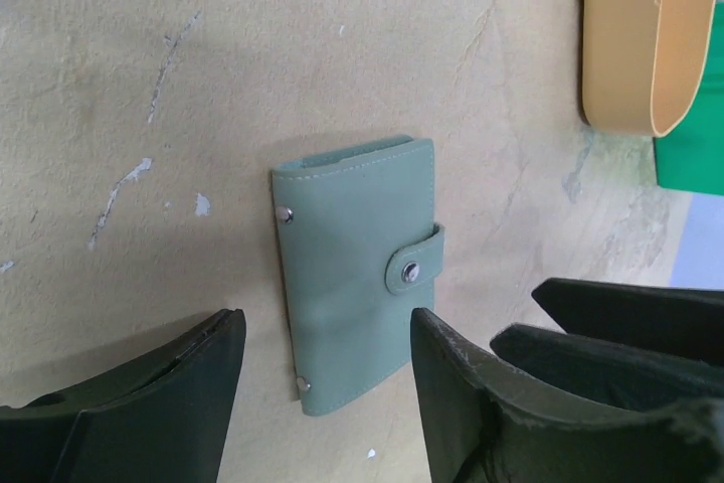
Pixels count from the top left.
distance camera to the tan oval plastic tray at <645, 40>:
236 mm
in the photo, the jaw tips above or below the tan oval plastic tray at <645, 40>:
below
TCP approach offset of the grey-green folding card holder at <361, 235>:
33 mm
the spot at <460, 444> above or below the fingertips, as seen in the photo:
below
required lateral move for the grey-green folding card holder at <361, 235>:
right
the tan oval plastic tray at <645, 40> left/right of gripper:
right
